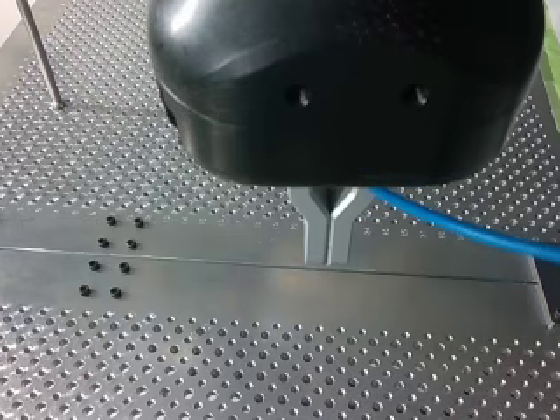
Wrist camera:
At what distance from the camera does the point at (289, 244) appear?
56.2 cm
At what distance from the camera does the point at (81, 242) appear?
56.0 cm
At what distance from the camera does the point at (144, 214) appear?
58.8 cm
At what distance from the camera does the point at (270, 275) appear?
53.4 cm
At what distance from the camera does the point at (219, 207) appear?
59.5 cm
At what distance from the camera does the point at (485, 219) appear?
58.7 cm
